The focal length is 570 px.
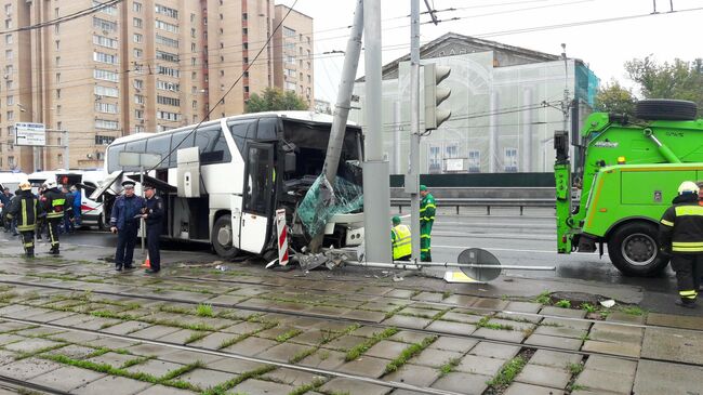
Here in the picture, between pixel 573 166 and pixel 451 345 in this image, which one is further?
pixel 573 166

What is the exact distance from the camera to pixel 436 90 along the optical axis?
977 centimetres

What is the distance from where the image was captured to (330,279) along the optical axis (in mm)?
9648

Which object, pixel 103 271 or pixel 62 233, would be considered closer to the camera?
pixel 103 271

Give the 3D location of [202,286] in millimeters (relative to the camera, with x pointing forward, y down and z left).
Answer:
(9352, 1465, 2457)

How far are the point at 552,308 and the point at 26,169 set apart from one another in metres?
87.4

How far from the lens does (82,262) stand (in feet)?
40.7

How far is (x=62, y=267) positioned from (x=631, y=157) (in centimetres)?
1127

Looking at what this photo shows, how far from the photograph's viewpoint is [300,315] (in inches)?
282

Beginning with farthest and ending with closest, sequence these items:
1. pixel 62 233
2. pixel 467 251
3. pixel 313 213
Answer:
pixel 62 233 > pixel 313 213 > pixel 467 251

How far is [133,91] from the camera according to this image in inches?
3127

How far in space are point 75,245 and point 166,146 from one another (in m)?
4.27

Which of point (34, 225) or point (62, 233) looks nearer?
point (34, 225)

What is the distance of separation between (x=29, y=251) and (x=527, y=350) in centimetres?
1241

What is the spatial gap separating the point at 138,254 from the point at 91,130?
67031mm

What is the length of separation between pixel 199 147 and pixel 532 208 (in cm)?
2336

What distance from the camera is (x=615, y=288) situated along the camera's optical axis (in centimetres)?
842

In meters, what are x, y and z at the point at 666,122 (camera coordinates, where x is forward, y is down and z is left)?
(9.85, -1.30, -5.49)

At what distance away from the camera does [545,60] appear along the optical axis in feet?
149

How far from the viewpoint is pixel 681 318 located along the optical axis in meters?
6.75

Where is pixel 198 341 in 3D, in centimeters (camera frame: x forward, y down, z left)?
(613, 156, 166)

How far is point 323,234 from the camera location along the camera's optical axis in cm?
1093

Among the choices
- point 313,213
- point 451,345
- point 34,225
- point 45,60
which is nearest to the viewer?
point 451,345
